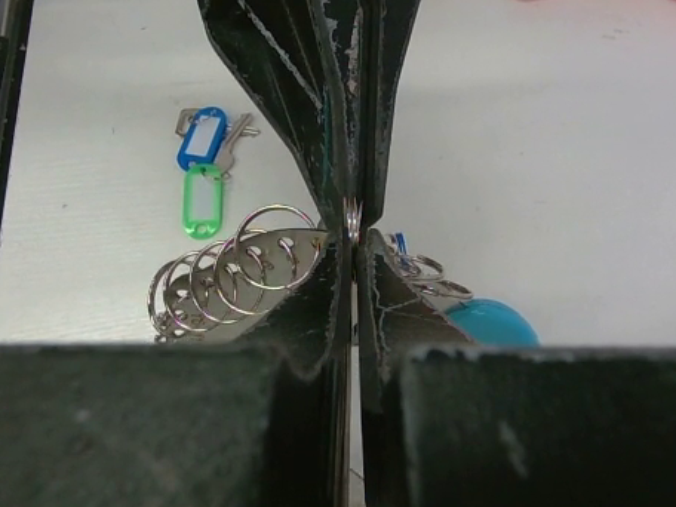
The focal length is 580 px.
Q1. If the wrist camera were remounted upside down, on which side of the gripper would the glossy green plastic tag @ x=205, y=180 show up in its photos, left or right? Return JSON.
A1. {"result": "right"}

Q2. Suppose the picture is shown in a mirror. Does the glossy green plastic tag @ x=205, y=180 then appear on the left? Return JSON.
A2. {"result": "no"}

